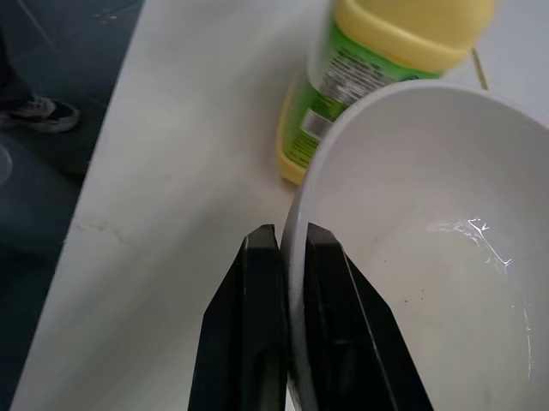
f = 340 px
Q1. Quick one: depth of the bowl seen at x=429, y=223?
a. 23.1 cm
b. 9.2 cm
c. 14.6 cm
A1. c.

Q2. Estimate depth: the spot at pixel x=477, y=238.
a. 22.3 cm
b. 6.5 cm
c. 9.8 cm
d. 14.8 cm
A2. d.

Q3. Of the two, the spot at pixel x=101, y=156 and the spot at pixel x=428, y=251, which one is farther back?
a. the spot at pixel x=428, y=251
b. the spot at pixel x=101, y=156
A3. b.

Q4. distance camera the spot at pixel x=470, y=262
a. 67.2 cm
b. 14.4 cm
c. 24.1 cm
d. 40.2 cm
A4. b.

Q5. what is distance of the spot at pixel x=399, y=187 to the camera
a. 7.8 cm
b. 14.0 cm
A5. b.

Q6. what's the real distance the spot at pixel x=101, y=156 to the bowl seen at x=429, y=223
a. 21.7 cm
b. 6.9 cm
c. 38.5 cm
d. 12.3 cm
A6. a.

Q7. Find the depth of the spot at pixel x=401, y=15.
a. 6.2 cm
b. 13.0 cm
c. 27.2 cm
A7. b.

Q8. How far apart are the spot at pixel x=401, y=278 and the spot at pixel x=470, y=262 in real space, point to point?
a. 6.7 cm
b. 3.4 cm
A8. b.

